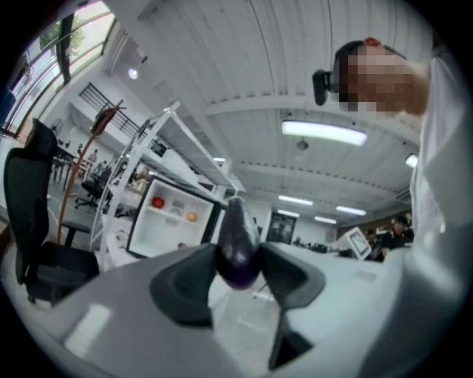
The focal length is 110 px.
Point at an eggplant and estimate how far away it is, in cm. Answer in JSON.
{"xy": [238, 247], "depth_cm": 10.3}
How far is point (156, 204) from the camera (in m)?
0.617
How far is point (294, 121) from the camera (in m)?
1.221
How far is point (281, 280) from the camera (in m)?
0.077
